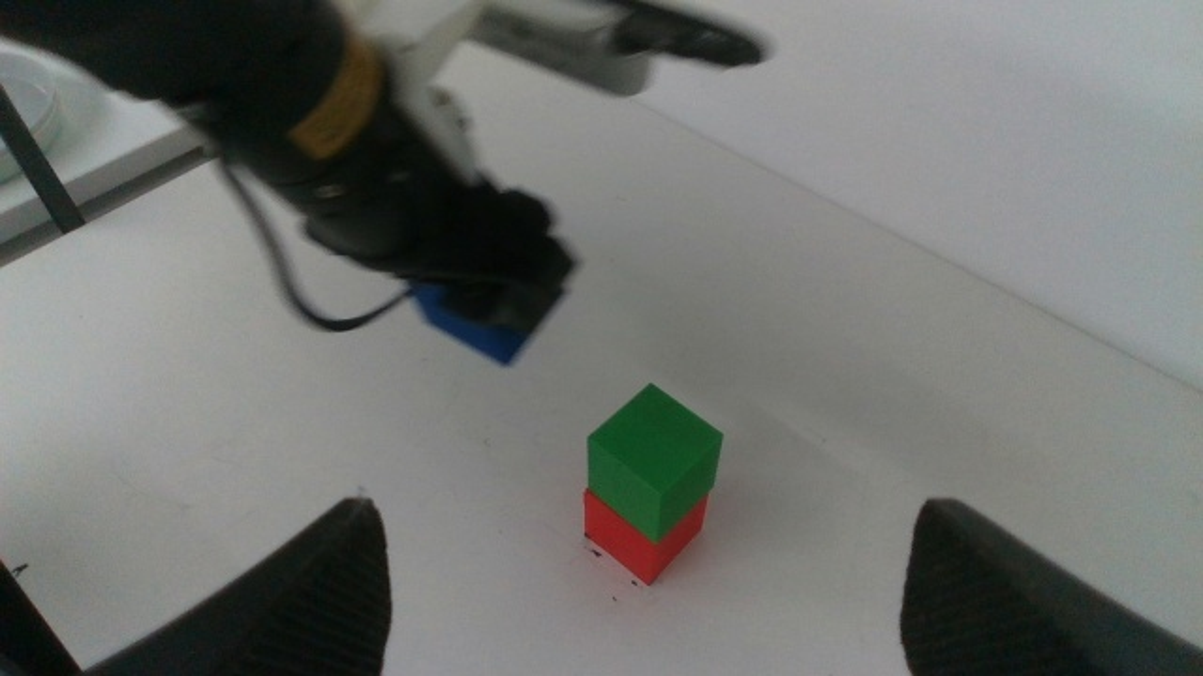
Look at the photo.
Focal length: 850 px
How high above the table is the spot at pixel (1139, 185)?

0.121 meters

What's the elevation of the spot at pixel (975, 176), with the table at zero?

0.077 meters

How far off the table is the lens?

0.461 meters

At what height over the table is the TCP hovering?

0.349 meters

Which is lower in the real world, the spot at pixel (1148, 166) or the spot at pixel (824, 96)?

The spot at pixel (824, 96)

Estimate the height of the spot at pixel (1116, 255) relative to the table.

0.069 meters

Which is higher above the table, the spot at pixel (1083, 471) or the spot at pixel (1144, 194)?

The spot at pixel (1144, 194)

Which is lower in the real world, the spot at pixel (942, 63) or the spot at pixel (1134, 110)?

The spot at pixel (942, 63)

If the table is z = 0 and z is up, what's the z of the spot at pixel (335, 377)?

0.000 meters

